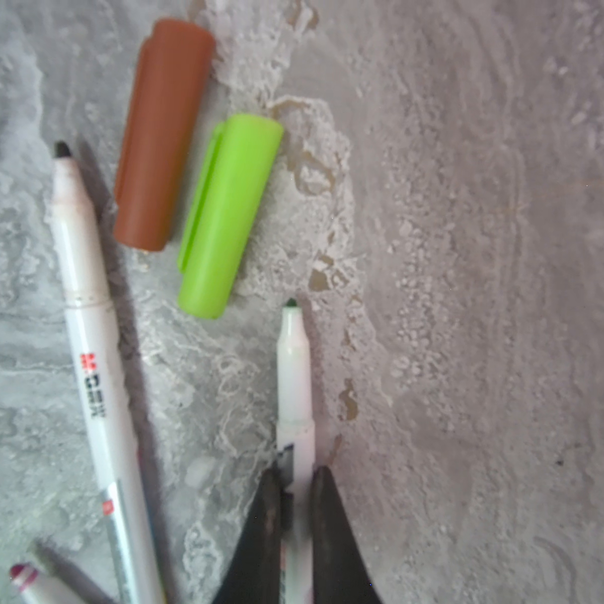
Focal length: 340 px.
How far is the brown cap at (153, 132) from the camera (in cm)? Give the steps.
Physical size ≈ 1.3 cm
Edges: (125, 127), (190, 140)
Size in pixels = √((190 - 125)² + (140 - 127)²) = 66 px
Depth = focal length · physical size / size in pixels = 340 · 1.3 / 66 = 6.7 cm
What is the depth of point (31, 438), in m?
0.090
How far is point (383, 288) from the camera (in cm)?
8.8
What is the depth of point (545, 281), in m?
0.090
